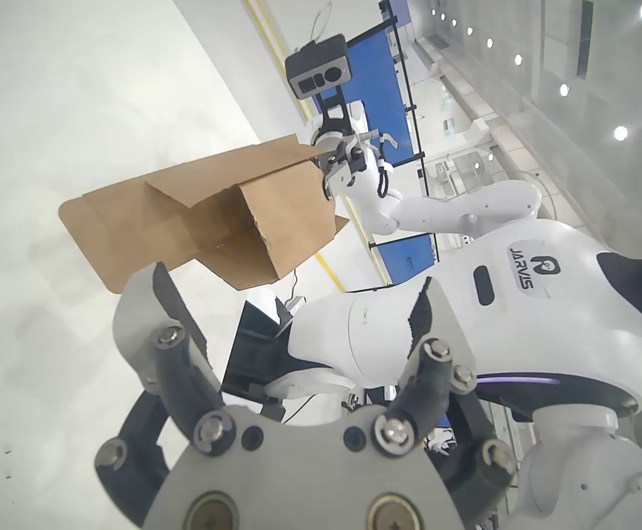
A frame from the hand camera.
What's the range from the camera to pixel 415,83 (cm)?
506.8 centimeters.
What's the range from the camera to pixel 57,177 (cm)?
26.6 centimeters.
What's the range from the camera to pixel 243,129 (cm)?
63.3 centimeters.
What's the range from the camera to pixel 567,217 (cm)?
394.3 centimeters.
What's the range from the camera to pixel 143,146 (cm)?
37.6 centimeters.
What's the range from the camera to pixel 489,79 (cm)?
482.9 centimeters.
